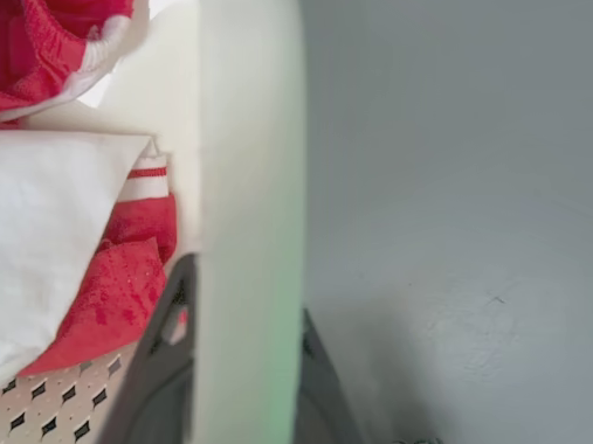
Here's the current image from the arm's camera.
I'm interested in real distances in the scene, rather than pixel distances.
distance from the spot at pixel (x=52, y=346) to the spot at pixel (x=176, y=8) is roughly 13.5 centimetres
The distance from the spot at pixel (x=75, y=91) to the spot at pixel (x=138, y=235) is 6.2 centimetres.
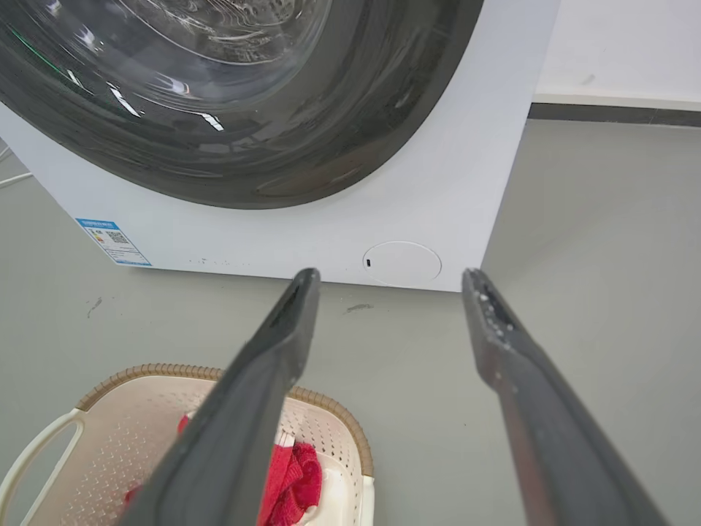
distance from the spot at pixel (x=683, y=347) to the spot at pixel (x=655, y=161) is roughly 49.6 centimetres
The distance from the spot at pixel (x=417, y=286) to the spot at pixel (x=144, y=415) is 39.5 centimetres.
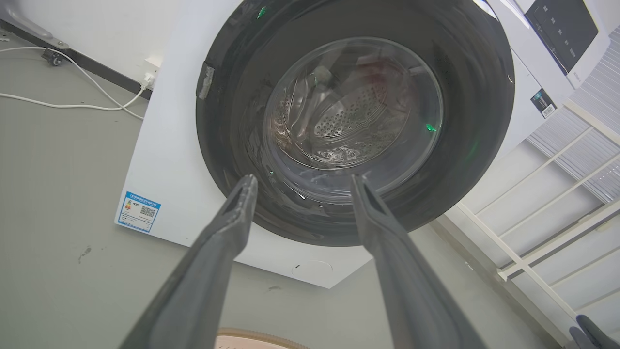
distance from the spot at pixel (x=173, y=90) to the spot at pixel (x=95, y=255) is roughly 41.9 centimetres
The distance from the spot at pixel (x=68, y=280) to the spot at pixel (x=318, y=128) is 58.0 centimetres.
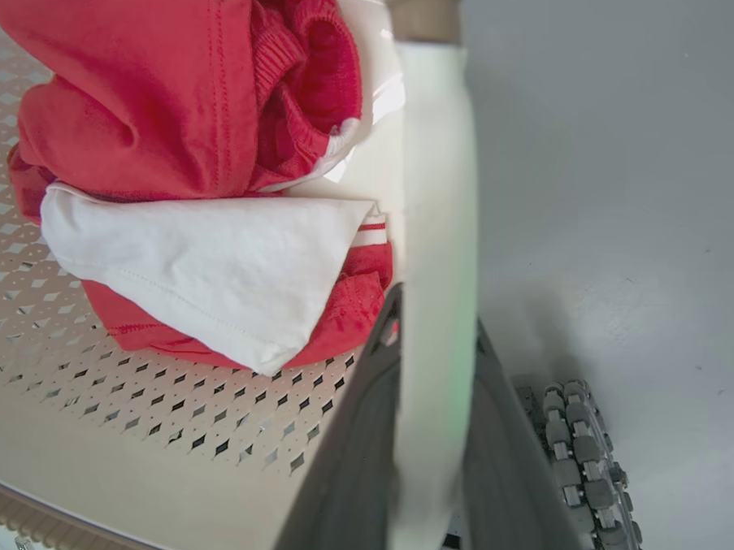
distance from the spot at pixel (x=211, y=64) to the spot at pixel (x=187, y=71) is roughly 1.2 centimetres
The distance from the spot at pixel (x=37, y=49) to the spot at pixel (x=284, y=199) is 12.5 centimetres.
